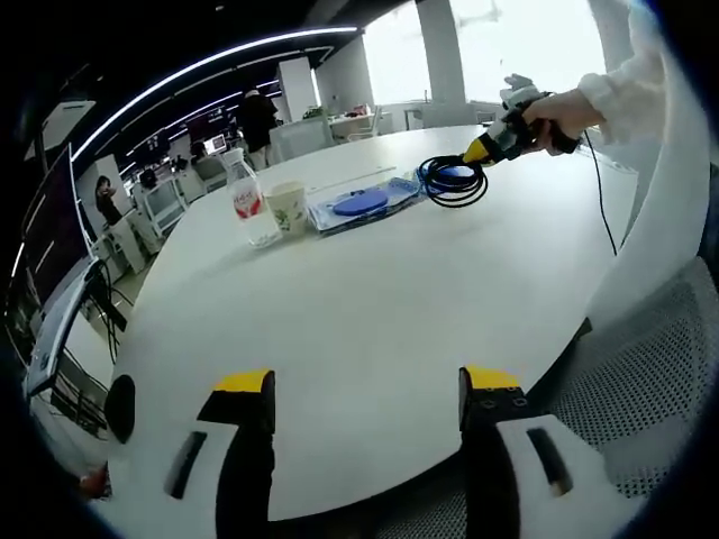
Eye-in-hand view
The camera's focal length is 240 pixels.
Q1. Taking 60cm as the threshold, is the paper cup at (292, 208) beyond it from the camera? Yes or no?
A1. No

Q2. Taking 20cm as the threshold, is the wipes pack at (362, 206) beyond it from the camera? Yes or no?
A2. Yes

Q3. Taking 500cm as the threshold, is the surface at (209, 146) beyond it from the camera? Yes or no?
A3. No

Q4. Taking 40cm as the threshold, is the surface at (385, 355) beyond it from the camera? Yes or no?
A4. No

Q5. Taking 20cm as the threshold, is the surface at (470, 239) beyond it from the camera? Yes or no?
A5. Yes

Q6. Taking 7cm as the threshold, is the surface at (389, 403) beyond it from the camera? Yes or no?
A6. Yes

Q7. Judging by depth only, is the surface at (256, 160) nearer to the viewer than the surface at (229, 362)? Yes or no?
A7. No

Q8. If I drew a straight line from the wipes pack at (362, 206) to the paper cup at (292, 208), how long would it be? Roughly is fine.
A8. 12cm

